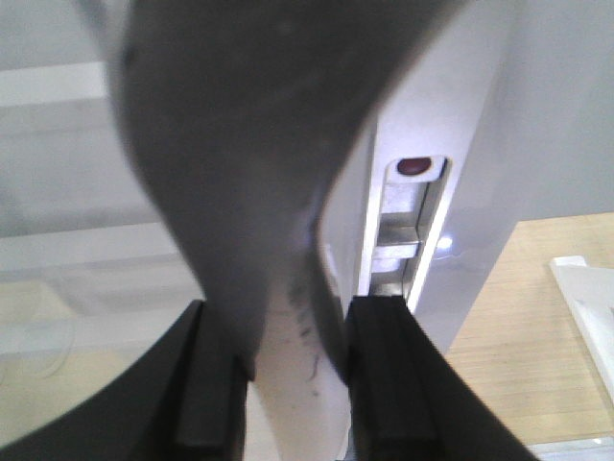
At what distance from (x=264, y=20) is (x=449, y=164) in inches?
5.24

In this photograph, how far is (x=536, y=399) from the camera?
993mm

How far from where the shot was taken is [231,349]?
0.300 ft

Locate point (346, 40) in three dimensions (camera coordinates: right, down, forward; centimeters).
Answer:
(0.7, -2.5, 6.9)

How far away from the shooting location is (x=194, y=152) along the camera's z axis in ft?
0.234

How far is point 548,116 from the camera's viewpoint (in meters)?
0.171

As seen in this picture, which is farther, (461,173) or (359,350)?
(461,173)

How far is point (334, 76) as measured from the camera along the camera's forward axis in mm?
74

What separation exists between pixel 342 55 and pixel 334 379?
68 mm

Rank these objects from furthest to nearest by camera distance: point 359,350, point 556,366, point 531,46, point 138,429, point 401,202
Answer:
1. point 556,366
2. point 401,202
3. point 531,46
4. point 359,350
5. point 138,429

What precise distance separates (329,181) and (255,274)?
0.067 ft

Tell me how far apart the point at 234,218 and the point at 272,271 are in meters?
0.011

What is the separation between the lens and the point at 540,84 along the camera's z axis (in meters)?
0.158

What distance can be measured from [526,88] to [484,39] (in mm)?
32

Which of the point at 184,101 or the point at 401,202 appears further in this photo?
the point at 401,202

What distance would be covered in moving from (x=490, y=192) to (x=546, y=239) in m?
1.164

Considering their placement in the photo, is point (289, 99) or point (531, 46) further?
point (531, 46)

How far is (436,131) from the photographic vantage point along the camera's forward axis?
0.551ft

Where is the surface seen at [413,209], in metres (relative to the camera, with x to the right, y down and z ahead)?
(0.050, -0.001, 0.208)

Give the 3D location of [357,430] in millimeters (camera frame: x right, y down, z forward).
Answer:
(11, 41, 90)

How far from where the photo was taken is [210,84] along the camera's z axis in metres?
0.067

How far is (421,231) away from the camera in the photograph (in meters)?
0.218

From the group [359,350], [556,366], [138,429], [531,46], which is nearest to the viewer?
[138,429]
